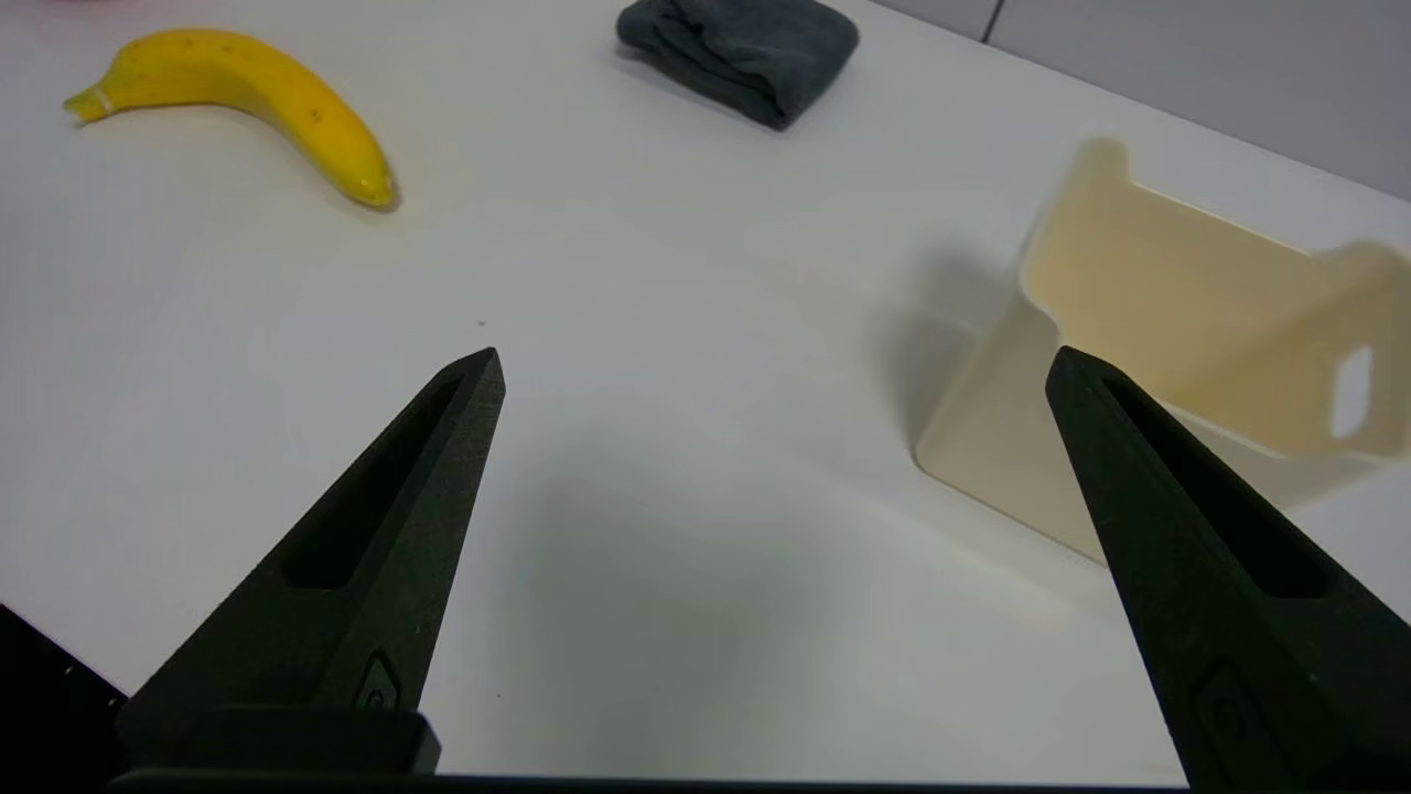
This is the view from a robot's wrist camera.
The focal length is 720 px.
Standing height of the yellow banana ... 3.8 cm.
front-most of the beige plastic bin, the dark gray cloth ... The beige plastic bin.
